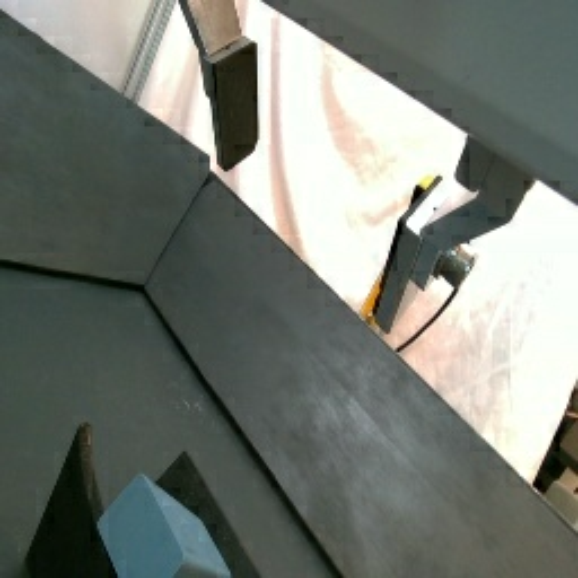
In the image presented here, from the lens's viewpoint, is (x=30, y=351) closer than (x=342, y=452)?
Yes

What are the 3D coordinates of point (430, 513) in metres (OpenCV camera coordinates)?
(0.153, 0.172, 0.362)

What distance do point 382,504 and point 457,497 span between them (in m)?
0.08

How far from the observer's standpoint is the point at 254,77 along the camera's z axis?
0.460 ft

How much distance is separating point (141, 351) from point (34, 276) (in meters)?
0.13

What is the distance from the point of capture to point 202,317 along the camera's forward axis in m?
0.48

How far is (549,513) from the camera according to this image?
0.37m

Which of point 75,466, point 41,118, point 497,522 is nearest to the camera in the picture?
point 75,466

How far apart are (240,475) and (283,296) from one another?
19.9 cm

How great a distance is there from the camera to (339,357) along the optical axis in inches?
17.85

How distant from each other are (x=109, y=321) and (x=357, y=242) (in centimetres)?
40.5

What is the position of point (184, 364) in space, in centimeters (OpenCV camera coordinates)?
(-12.4, 6.9, 44.7)

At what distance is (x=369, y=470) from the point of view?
382 mm

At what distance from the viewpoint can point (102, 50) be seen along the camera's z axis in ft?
2.87

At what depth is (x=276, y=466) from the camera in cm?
38.3

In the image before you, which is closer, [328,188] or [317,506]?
[317,506]

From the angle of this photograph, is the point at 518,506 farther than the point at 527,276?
No

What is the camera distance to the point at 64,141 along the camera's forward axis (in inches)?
16.66

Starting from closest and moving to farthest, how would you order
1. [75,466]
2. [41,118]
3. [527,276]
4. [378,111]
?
[75,466] → [41,118] → [527,276] → [378,111]

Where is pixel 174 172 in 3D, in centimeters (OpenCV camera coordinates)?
(-17.4, -14.5, 57.3)

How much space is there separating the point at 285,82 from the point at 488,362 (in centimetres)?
52.9

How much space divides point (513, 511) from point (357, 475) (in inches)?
6.41

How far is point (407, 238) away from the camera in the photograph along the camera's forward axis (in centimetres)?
10.6
